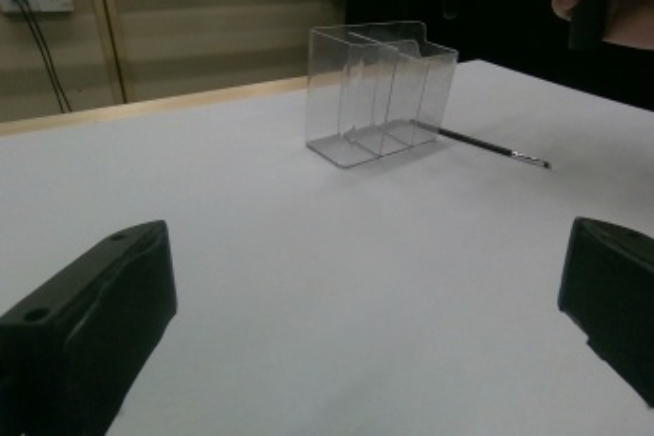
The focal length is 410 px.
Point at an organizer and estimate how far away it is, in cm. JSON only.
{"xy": [380, 71], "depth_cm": 31.0}
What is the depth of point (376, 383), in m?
0.181
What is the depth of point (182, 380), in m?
0.175
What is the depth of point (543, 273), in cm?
25.2
